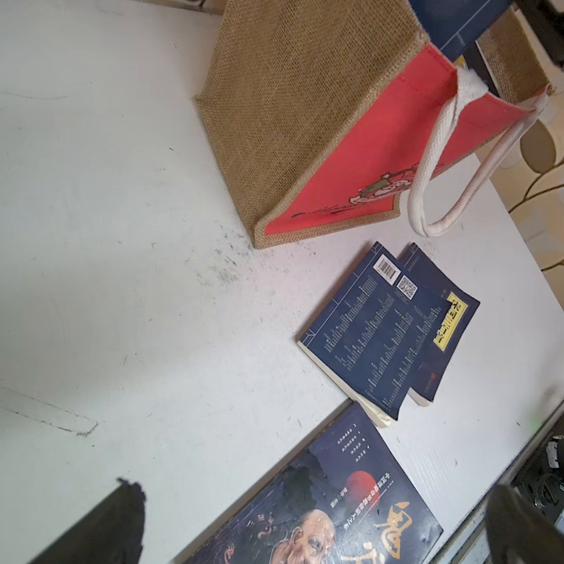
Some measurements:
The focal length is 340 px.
- shift to point the fingers at the canvas bag at <304, 106>: Left by 0.009 metres and up by 0.098 metres.
- the canvas bag at <304, 106> approach depth from fingertips: 0.265 metres.
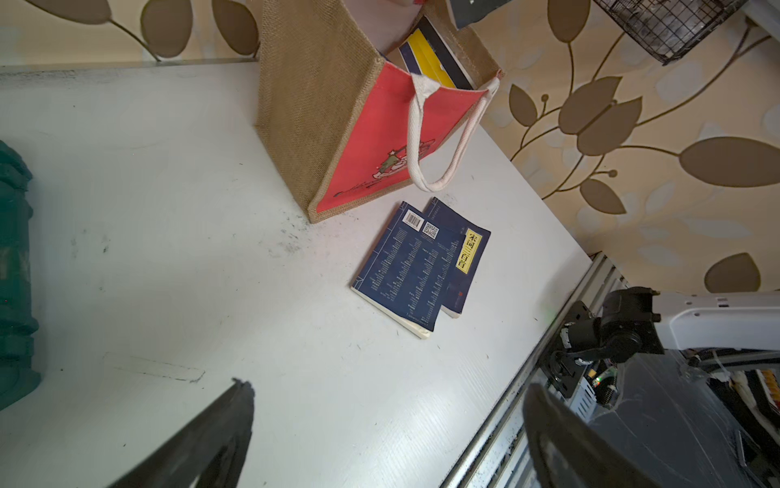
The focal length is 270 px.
- the yellow-label book at <468, 253> approach depth from fingertips: 0.363 metres.
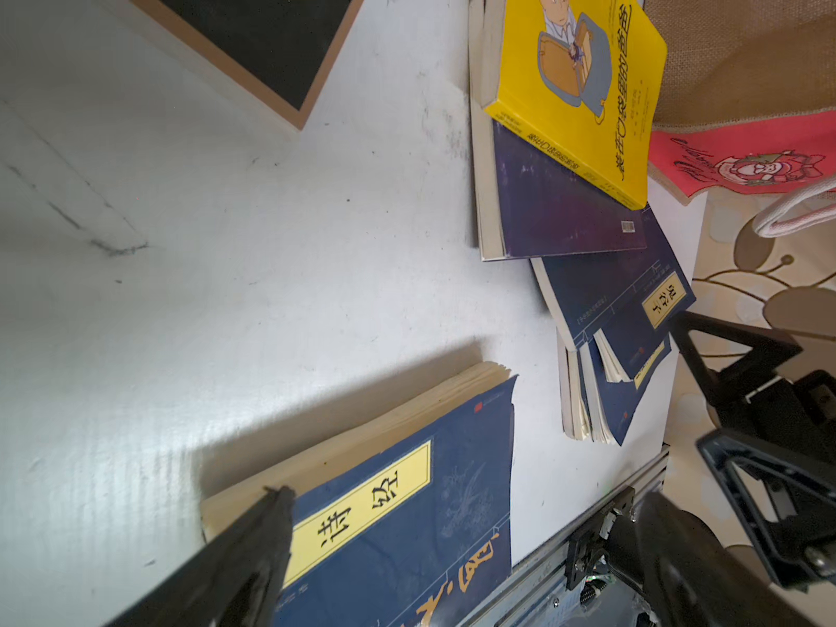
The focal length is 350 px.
- the yellow label at <363, 510> approach depth from fingertips: 0.055 metres.
